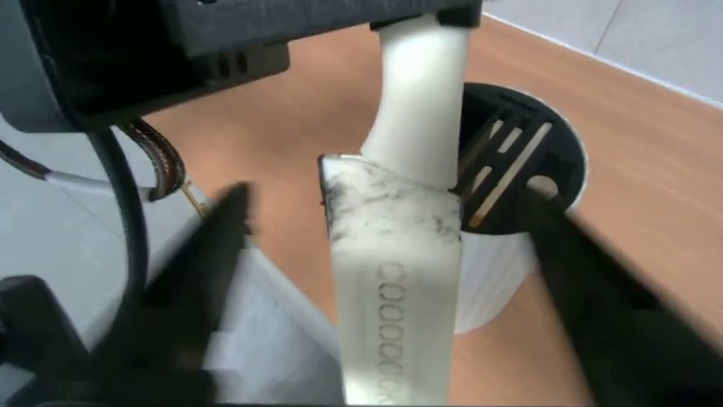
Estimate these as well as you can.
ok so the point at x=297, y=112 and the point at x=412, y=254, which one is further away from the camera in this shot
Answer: The point at x=297, y=112.
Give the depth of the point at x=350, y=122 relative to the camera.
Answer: Roughly 56.2 cm.
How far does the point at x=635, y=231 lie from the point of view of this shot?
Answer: Roughly 43.7 cm.
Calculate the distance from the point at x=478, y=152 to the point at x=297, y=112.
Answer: Roughly 37.2 cm.
